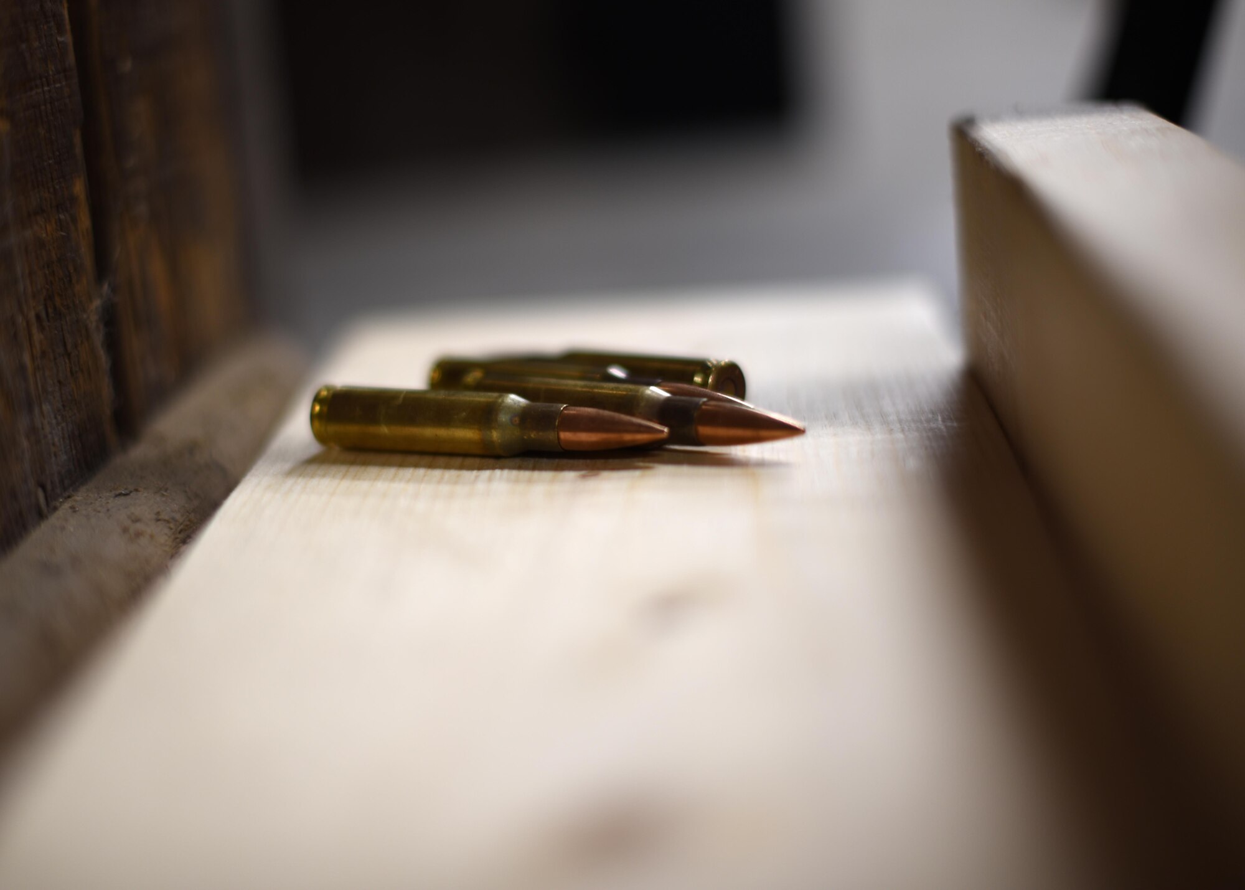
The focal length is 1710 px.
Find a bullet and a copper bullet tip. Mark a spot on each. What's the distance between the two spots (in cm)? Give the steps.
Bullet: pixel (468, 421), depth ≈ 31.7 cm
Copper bullet tip: pixel (604, 430), depth ≈ 31.1 cm
Gap across the image ≈ 2.5 cm
Depth gap = 31.7 - 31.1 = 0.6 cm
Total distance = √(gap across the image² + depth gap²) = √(2.5² + 0.6²) = 2.6 cm
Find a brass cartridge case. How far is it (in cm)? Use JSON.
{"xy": [600, 398], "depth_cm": 32.4}
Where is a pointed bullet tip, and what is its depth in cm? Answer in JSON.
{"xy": [741, 425], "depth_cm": 30.9}
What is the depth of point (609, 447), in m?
0.314
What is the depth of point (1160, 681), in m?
0.248
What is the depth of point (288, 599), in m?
0.273
